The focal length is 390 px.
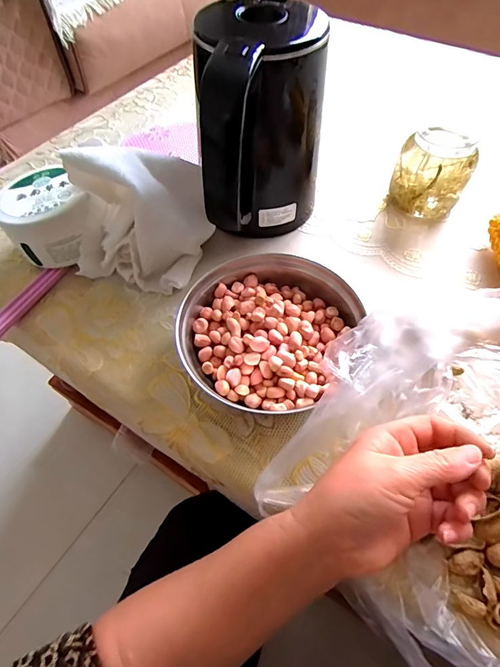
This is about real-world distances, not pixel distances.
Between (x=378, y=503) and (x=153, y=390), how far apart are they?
187 millimetres

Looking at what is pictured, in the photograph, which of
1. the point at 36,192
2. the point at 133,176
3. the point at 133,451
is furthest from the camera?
the point at 133,451

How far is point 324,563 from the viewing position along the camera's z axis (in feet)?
0.716

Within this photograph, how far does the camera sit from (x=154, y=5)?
1.097 metres

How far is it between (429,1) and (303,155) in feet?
3.835

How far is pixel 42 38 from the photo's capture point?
918mm

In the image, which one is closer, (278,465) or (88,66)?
(278,465)

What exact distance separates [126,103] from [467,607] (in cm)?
67.9

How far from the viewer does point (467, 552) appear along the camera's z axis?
24.4cm

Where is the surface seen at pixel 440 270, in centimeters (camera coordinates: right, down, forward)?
(18.9, -6.3, 38.6)

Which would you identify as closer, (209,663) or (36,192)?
(209,663)

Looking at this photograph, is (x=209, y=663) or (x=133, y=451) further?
(x=133, y=451)

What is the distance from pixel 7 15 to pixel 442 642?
123.7 centimetres

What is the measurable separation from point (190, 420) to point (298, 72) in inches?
11.60

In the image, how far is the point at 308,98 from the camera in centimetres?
33.8

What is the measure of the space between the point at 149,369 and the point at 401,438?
0.655 feet

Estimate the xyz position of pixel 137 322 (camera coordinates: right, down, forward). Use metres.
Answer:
(-0.101, -0.009, 0.350)

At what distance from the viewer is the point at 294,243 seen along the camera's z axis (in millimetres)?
407

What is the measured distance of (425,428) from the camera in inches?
9.77

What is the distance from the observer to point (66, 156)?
317mm

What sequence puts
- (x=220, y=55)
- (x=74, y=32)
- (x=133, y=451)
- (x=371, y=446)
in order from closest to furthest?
(x=371, y=446) < (x=220, y=55) < (x=133, y=451) < (x=74, y=32)

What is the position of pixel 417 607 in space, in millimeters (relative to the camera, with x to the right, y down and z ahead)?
(96, 157, 223)

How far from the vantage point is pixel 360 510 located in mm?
208
